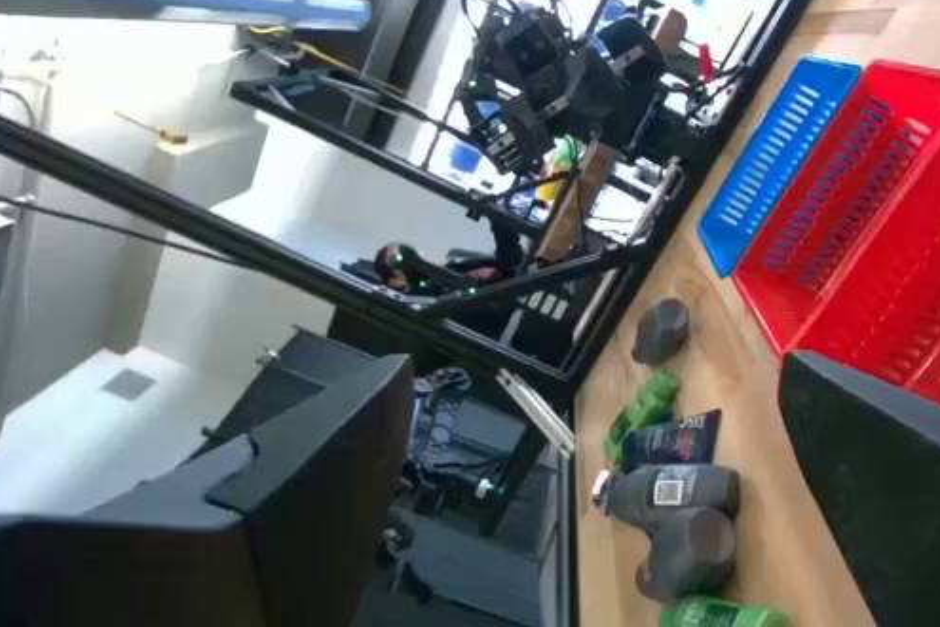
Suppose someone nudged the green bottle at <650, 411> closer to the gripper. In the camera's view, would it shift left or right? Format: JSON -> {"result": "left"}
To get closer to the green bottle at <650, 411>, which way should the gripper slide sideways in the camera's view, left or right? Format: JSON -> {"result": "right"}
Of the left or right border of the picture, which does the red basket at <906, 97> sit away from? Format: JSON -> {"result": "left"}
